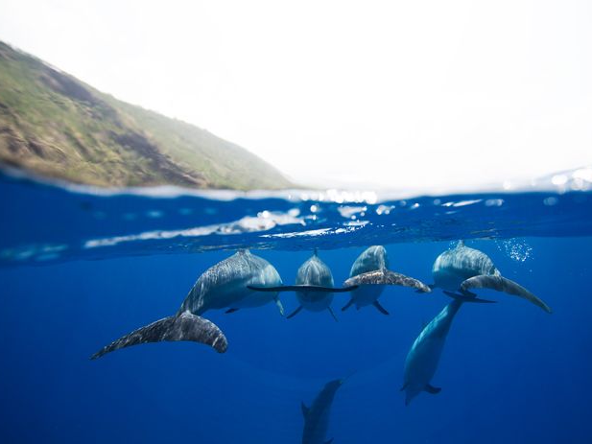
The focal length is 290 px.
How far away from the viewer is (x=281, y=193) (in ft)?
29.6

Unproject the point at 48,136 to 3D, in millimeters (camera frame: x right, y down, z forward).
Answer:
(-4648, -1605, 5707)

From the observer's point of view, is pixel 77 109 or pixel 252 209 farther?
pixel 252 209

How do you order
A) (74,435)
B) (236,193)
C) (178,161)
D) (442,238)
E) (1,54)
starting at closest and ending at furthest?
(1,54) → (178,161) → (236,193) → (442,238) → (74,435)

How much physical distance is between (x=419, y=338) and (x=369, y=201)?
16.9 ft

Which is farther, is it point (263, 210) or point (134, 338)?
point (263, 210)

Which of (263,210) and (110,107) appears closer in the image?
(110,107)

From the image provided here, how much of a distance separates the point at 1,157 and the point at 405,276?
8.65m

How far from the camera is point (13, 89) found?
4895 mm

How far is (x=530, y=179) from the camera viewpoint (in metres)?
8.79

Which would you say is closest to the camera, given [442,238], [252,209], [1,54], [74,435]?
[1,54]

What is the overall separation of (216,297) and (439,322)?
7167mm

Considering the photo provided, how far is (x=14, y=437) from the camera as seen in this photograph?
3366 centimetres

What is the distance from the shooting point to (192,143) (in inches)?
281

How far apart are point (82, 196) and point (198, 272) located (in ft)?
201

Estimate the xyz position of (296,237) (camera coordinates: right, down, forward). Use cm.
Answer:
(9, 87, 1614)

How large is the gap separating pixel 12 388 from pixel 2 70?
259 feet

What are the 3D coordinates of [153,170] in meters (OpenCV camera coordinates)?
(-3.39, -1.24, 7.16)

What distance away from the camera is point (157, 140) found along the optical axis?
21.5ft

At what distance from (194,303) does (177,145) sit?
147 inches

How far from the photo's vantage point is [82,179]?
7371 mm

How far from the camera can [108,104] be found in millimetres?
5807

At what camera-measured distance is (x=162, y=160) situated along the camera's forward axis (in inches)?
273
